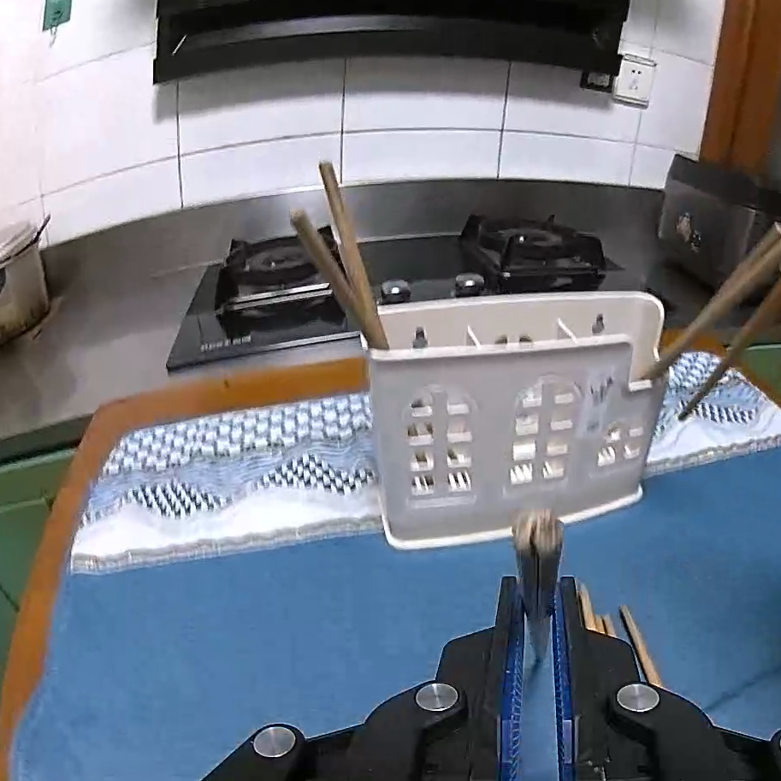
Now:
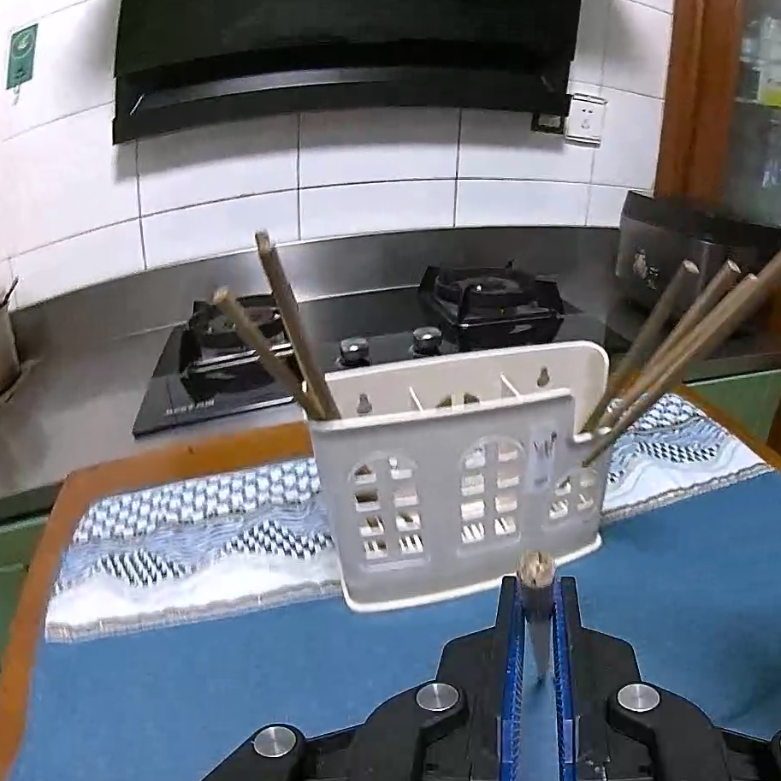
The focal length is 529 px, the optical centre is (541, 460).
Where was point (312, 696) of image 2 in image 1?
[348, 633]
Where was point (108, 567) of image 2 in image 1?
[139, 498]
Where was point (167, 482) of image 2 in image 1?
[202, 415]
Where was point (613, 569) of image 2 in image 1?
[651, 523]
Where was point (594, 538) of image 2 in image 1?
[636, 489]
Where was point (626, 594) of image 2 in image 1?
[666, 546]
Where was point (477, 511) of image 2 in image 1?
[528, 452]
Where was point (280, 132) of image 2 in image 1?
[325, 76]
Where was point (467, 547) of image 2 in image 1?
[515, 488]
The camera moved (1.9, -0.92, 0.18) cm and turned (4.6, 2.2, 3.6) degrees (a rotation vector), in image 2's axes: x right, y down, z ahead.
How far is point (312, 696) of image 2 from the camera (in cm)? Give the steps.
In image 1: (348, 633)
Lens distortion: too large to triangulate
Depth by eye ≈ 26.4 cm
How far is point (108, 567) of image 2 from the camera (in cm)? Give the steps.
In image 1: (139, 498)
Lens distortion: too large to triangulate
Depth by eye ≈ 30.6 cm
